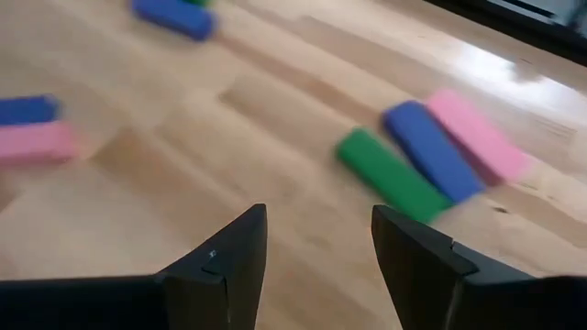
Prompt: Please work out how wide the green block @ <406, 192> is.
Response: 1 inch

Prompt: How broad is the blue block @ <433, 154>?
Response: 1 inch

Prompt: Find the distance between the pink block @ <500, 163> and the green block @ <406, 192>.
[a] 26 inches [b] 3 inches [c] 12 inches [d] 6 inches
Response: [b]

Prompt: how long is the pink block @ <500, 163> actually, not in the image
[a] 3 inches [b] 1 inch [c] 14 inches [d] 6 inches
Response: [a]

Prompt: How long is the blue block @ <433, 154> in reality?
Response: 3 inches

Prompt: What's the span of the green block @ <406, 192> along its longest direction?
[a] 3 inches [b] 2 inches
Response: [a]

